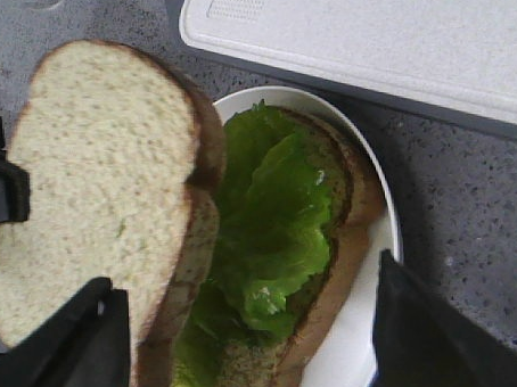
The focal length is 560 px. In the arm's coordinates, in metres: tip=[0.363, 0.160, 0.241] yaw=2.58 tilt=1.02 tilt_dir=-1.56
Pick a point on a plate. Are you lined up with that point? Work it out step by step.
Plate: pixel (339, 373)
Spot straight below the gripper: (489, 358)
Error right in the picture ≈ -0.059 m
Error up in the picture ≈ -0.002 m
Picture right, in the arm's axes = (cos(yaw), sin(yaw)) = (cos(2.58), sin(2.58)) = (-0.846, 0.533)
Picture up, in the arm's axes = (-sin(yaw), cos(yaw)) = (-0.533, -0.846)
Move = error right · picture right + error up · picture up = -0.059 · (-0.846, 0.533) + (-0.002) · (-0.533, -0.846) = (0.051, -0.030) m
Goal = tip + move = (0.363, 0.160) + (0.051, -0.030) = (0.414, 0.130) m
Length of the move = √(0.051² + (-0.030)²) = 0.059 m
Lined up (within 0.02 m)? 0.059 ≥ 0.02, so no
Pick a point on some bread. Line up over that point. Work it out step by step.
Bread: pixel (117, 140)
Spot straight below the gripper: (489, 358)
Error right in the picture ≈ -0.072 m
Error up in the picture ≈ 0.072 m
Picture right, in the arm's axes = (cos(yaw), sin(yaw)) = (cos(2.58), sin(2.58)) = (-0.846, 0.533)
Picture up, in the arm's axes = (-sin(yaw), cos(yaw)) = (-0.533, -0.846)
Move = error right · picture right + error up · picture up = -0.072 · (-0.846, 0.533) + 0.072 · (-0.533, -0.846) = (0.023, -0.099) m
Goal = tip + move = (0.363, 0.160) + (0.023, -0.099) = (0.386, 0.061) m
Length of the move = √(0.023² + (-0.099)²) = 0.102 m
Lined up already (within 0.02 m)? 0.102 ≥ 0.02, so no
